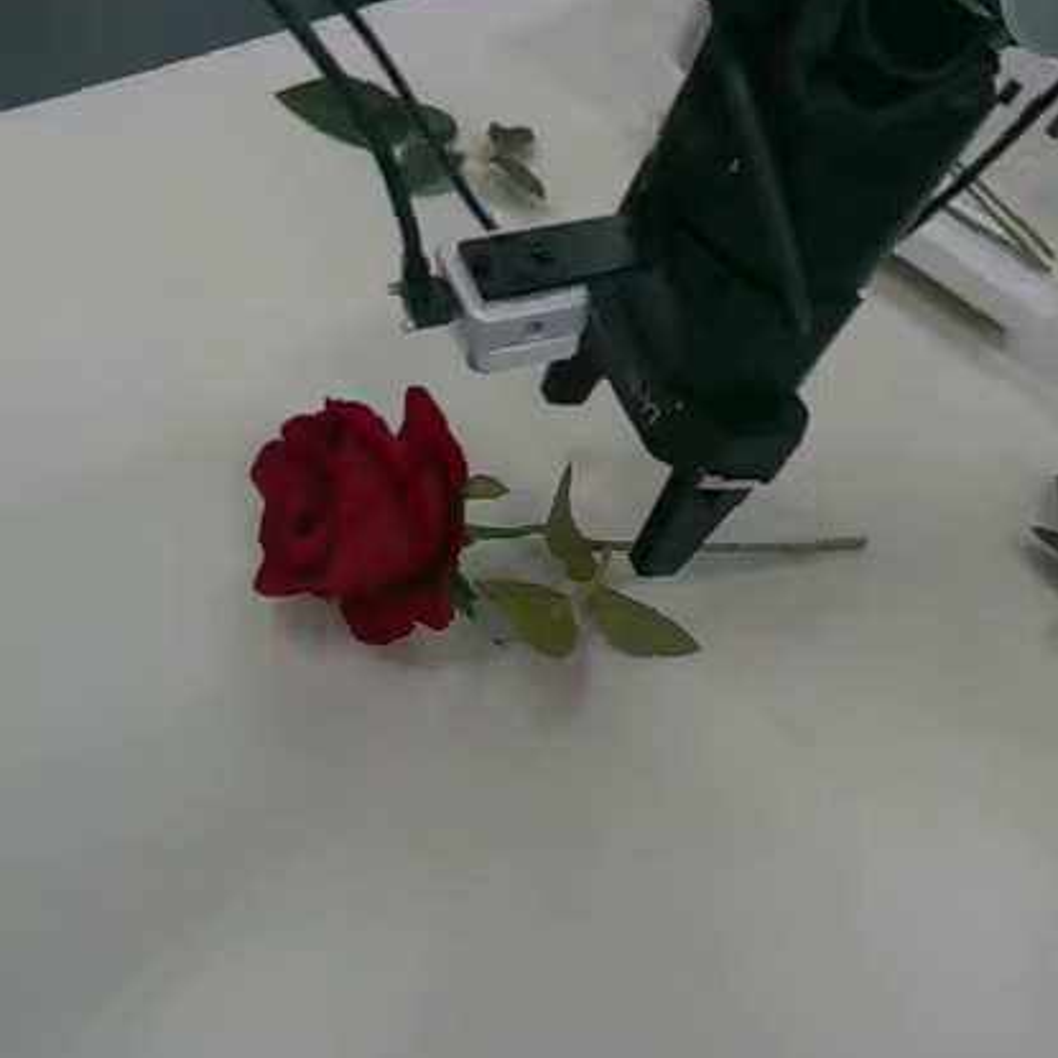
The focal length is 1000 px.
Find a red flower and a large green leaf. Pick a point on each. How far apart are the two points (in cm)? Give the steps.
Red flower: pixel (345, 508), depth ≈ 34.2 cm
Large green leaf: pixel (562, 536), depth ≈ 40.9 cm
Offset in the image plane ≈ 7.1 cm
Depth offset = 40.9 - 34.2 = 6.7 cm
Straight-line distance = sqrt(offset in the image plane^2 + depth offset^2) = sqrt(7.1^2 + 6.7^2) = 9.8 cm
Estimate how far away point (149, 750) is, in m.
0.336
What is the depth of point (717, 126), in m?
0.293
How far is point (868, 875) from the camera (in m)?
0.413
